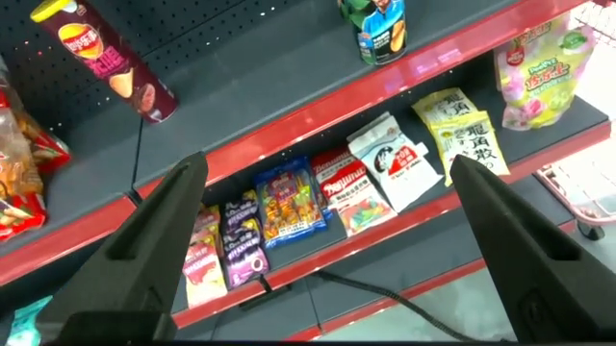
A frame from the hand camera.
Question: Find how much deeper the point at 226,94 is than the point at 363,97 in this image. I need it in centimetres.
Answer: 9.1

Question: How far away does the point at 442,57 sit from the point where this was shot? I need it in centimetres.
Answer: 40.9

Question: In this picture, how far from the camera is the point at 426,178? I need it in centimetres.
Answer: 74.4

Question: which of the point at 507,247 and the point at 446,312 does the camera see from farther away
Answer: point at 446,312

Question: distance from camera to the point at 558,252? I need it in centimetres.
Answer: 8.3

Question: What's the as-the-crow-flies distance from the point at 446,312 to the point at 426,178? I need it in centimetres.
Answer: 55.8

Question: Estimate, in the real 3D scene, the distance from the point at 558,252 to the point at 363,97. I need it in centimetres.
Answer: 36.2

